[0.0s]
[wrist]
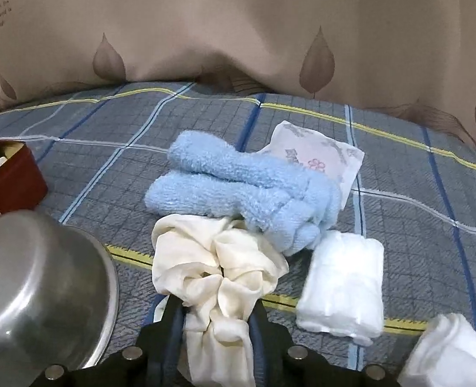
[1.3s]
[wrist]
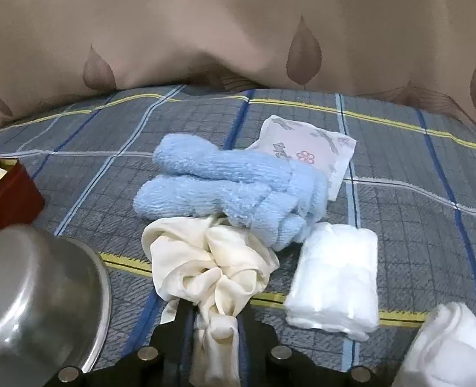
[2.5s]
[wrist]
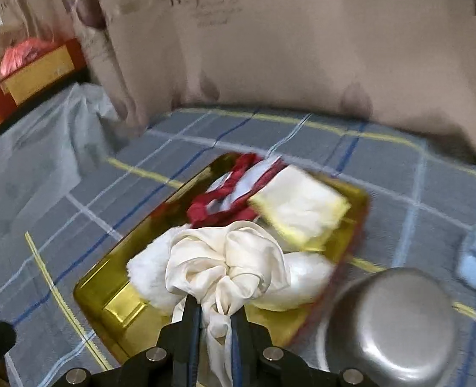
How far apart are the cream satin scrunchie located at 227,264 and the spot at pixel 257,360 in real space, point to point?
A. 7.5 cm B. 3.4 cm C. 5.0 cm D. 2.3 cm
C
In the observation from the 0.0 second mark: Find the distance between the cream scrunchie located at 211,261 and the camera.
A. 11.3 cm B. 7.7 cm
A
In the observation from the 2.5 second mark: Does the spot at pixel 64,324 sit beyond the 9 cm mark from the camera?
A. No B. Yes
B
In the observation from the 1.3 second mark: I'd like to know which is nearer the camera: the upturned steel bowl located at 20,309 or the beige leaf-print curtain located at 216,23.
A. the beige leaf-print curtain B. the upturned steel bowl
B
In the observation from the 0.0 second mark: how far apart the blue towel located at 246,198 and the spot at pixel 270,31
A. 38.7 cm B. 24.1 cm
B
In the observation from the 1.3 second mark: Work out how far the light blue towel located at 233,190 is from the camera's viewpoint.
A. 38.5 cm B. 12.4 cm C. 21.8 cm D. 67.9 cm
B
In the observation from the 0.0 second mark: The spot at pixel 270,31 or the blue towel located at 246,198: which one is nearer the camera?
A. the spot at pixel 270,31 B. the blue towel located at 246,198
B
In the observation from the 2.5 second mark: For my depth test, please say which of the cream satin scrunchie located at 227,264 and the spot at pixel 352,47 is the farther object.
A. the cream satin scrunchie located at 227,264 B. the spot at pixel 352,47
B
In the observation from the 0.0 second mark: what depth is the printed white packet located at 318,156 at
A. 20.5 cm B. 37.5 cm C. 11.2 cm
A
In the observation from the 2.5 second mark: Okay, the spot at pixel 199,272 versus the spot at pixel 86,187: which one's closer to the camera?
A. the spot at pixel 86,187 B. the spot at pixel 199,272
B
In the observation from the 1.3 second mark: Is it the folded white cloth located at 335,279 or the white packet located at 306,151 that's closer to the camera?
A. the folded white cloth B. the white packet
A
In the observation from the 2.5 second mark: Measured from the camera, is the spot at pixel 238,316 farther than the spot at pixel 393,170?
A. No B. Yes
A
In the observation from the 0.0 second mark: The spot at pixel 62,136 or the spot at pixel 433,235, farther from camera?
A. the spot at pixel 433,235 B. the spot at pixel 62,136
B
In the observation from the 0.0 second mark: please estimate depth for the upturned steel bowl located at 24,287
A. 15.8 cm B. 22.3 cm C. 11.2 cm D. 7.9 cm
D
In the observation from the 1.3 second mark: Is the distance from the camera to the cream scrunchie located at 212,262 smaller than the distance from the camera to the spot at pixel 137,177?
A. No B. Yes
B
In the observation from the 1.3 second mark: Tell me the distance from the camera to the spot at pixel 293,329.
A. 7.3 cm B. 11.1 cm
B
